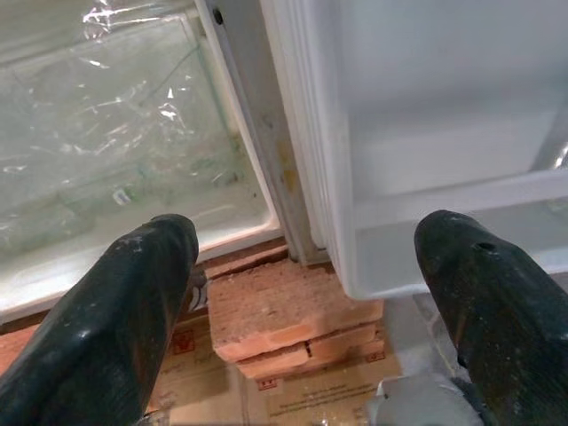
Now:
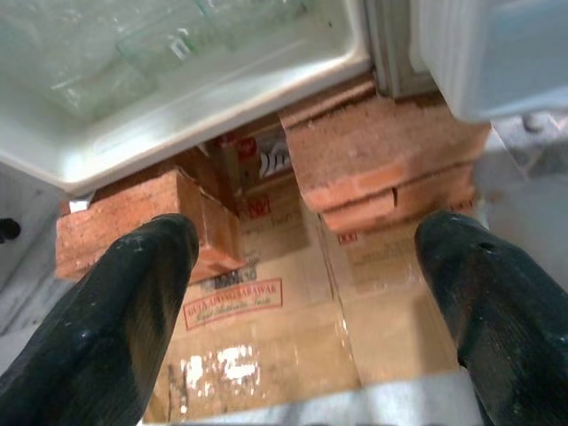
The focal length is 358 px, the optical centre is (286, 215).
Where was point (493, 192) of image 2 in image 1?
[403, 344]
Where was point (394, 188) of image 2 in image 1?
[306, 342]
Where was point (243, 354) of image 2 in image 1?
out of view
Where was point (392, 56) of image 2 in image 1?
[296, 236]
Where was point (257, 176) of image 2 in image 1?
[187, 308]
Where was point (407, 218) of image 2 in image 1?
[325, 366]
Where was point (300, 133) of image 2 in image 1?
[220, 285]
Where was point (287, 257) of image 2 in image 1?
[205, 402]
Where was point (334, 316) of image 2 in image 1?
out of view
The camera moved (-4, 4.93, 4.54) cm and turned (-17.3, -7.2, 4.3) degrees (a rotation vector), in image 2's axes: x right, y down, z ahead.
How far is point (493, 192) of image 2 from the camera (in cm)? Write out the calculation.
Same point in image 1: (403, 344)
Lens distortion: small
Without the rotation = (403, 344) rotated by (17.3, 7.2, -4.3) degrees = (452, 224)
Parallax in x = 452 - 493 = -41 px
Pixels from centre = 452 - 286 = 166 px
Depth = (focal length · move right - pixels from centre · move ahead) / parallax = (358 · (-4) - 166 · 4.54) / (-41) = (-1432 - 753.64) / (-41) = -2185.64 / (-41) = 53.3 cm
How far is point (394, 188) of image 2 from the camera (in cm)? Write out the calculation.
Same point in image 1: (306, 342)
Lens distortion: small
Without the rotation = (306, 342) rotated by (17.3, 7.2, -4.3) degrees = (355, 227)
Parallax in x = 355 - 394 = -39 px
Pixels from centre = 355 - 286 = 69 px
Depth = (focal length · move right - pixels from centre · move ahead) / parallax = (358 · (-4) - 69 · 4.54) / (-39) = (-1432 - 313.26) / (-39) = -1745.26 / (-39) = 44.8 cm
